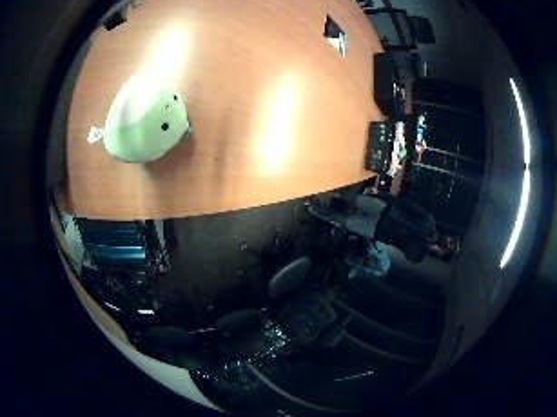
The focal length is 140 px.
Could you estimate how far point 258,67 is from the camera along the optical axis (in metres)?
0.20

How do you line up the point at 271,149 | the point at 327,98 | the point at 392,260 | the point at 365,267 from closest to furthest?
the point at 271,149 → the point at 327,98 → the point at 365,267 → the point at 392,260

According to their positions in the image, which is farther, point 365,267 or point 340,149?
point 365,267

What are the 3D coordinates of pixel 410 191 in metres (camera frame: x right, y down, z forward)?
(3.740, -0.238, 2.774)

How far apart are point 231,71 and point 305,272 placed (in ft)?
5.23

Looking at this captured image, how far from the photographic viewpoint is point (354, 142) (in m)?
0.59

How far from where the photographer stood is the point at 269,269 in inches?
71.99

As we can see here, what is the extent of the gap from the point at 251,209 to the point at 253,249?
1.697 ft

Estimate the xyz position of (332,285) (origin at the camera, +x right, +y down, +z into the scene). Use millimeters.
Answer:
(709, 1104, 1716)

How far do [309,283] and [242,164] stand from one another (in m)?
1.96

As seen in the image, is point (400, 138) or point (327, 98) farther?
point (400, 138)

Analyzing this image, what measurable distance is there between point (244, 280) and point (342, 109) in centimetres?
200.6

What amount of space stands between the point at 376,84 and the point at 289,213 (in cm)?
153.0

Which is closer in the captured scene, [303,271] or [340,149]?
[340,149]

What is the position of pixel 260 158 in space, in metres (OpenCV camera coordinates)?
(-0.047, -0.123, 0.323)

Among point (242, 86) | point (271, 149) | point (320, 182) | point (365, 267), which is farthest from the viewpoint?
point (365, 267)

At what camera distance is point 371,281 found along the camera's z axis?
1623 millimetres

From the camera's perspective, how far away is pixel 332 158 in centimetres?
51.9

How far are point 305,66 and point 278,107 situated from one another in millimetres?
180

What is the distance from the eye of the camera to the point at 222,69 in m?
0.17

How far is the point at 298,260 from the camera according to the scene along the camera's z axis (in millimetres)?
1218

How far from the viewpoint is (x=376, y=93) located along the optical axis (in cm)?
51.4

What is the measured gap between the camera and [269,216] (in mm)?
1495
